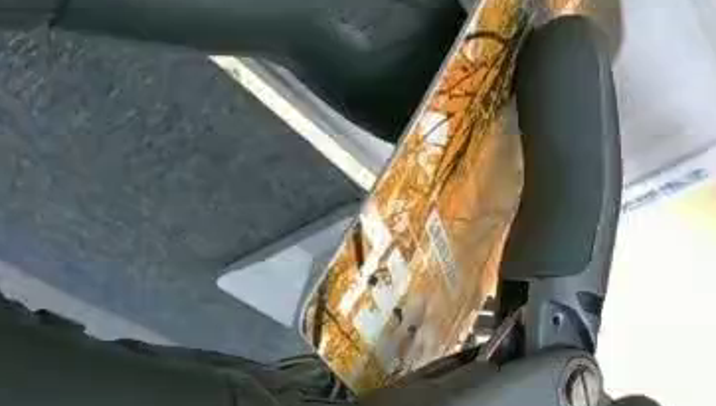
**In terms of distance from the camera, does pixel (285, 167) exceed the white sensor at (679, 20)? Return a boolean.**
True

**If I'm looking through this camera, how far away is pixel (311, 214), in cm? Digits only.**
141.8

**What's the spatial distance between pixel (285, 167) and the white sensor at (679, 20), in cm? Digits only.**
116.1

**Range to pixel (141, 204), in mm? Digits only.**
1411

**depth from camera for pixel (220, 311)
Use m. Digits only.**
1.682

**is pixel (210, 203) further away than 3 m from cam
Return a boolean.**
False

